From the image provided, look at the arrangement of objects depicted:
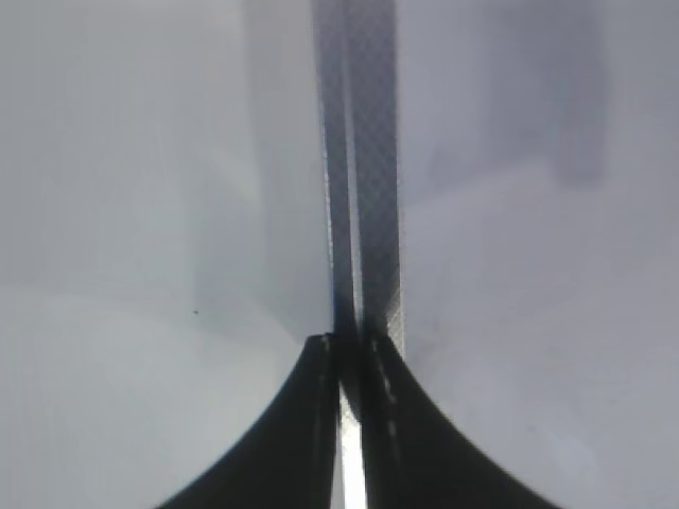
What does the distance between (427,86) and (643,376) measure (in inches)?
3.28

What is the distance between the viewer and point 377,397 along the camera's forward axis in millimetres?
89

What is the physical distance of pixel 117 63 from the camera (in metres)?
0.11

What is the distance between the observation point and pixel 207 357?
12.3 centimetres

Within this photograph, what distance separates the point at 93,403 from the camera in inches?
4.94

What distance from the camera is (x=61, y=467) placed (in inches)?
5.08

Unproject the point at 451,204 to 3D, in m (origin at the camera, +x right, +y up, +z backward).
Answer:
(0.024, 0.007, -0.113)

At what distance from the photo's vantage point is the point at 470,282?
0.383 ft

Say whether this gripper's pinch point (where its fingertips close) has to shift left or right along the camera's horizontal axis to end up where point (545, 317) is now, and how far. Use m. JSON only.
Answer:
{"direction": "right", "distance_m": 0.044}

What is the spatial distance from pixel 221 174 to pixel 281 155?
1.4cm

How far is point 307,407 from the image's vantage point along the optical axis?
0.280 feet

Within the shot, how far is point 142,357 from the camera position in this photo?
0.12 metres

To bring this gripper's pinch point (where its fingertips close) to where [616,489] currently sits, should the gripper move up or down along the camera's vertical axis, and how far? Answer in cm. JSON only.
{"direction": "down", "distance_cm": 2.6}

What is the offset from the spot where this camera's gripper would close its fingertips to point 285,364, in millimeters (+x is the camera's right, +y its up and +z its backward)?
(-15, 5, -4)

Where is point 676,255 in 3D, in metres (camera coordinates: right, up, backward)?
(0.074, -0.004, -0.116)

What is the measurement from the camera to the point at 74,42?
0.351 ft

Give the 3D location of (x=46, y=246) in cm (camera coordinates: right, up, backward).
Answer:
(-6.5, -0.2, -11.6)

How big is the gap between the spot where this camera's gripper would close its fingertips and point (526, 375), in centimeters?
4.1

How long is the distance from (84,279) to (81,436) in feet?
0.13

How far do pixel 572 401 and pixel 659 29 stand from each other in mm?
83

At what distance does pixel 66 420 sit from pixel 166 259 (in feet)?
0.16

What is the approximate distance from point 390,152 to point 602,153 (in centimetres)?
4.4
